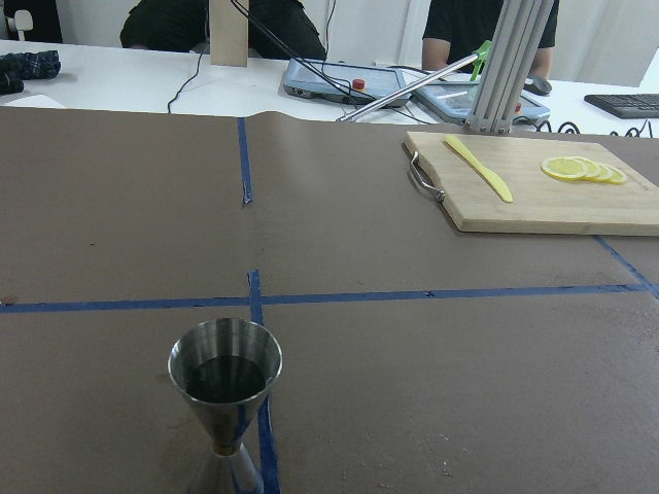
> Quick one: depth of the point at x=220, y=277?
~42.2 cm
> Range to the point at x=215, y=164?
~58.8 cm
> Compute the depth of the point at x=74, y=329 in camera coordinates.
~35.5 cm
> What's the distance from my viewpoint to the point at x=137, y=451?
~28.7 cm
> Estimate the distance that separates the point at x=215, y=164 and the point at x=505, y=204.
~34.9 cm
